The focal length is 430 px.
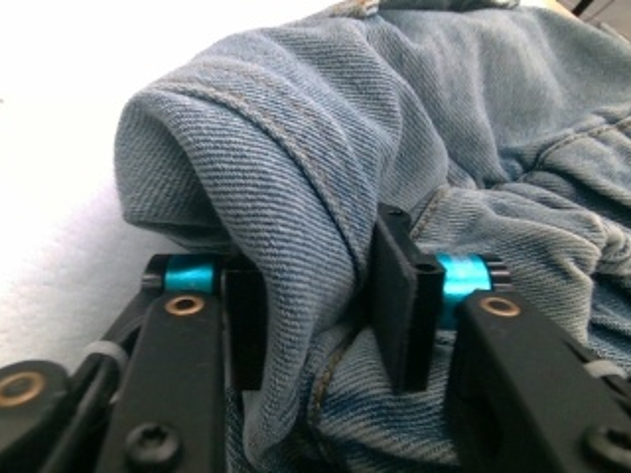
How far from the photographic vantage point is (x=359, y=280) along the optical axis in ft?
0.274

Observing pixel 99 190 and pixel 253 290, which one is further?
pixel 99 190

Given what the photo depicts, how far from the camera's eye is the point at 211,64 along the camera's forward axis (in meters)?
0.076

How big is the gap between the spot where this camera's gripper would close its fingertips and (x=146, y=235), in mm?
48

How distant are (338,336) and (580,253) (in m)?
0.061

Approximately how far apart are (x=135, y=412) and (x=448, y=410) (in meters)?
0.052

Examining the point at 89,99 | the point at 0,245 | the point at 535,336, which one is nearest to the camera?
the point at 535,336

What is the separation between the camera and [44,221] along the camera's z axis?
0.345ft

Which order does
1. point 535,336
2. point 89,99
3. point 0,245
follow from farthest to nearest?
point 89,99 → point 0,245 → point 535,336

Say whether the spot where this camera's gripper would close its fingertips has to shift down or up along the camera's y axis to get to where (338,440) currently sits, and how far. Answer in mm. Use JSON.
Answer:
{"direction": "down", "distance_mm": 31}

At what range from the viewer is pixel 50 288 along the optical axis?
0.097 metres

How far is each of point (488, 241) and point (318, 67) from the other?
59 millimetres

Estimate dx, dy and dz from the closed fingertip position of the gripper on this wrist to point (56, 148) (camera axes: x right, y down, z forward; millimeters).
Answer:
(-76, -32, 5)

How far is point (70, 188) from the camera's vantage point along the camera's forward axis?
11.3cm

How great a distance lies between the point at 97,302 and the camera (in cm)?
10.0

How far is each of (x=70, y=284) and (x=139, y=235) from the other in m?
0.022

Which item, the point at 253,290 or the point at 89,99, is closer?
the point at 253,290

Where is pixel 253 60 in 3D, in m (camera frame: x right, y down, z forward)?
(-0.012, -0.033, 0.080)

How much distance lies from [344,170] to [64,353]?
2.91 inches

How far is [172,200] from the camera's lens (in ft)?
0.250

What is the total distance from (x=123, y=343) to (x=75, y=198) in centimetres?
6.5

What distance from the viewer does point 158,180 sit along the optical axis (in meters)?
0.075

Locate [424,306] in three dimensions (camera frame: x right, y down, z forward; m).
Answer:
(0.018, 0.012, 0.073)

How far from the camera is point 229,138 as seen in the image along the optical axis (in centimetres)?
6.6

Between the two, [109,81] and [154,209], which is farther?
[109,81]

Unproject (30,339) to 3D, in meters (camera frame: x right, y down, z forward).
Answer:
(-0.064, 0.023, 0.090)

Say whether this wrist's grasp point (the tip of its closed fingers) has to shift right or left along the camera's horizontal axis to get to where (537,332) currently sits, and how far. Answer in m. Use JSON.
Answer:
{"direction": "right", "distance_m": 0.032}
